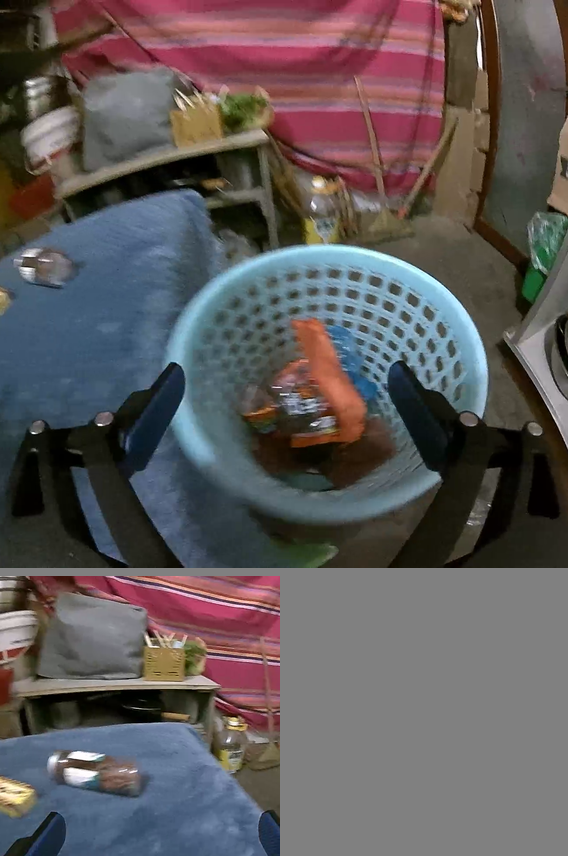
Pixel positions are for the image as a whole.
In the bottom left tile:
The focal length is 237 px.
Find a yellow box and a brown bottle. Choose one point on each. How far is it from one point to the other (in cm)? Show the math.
Yellow box: at (4, 796), depth ~ 30.7 cm
Brown bottle: at (100, 773), depth ~ 34.8 cm
Gap across the image ~ 16.0 cm
Depth gap = 34.8 - 30.7 = 4.1 cm
Straight-line distance = sqrt(gap across the image**2 + depth gap**2) = sqrt(16.0**2 + 4.1**2) = 16.5 cm
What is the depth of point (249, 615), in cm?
116.7
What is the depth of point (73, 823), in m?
0.301
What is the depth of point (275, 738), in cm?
153.2
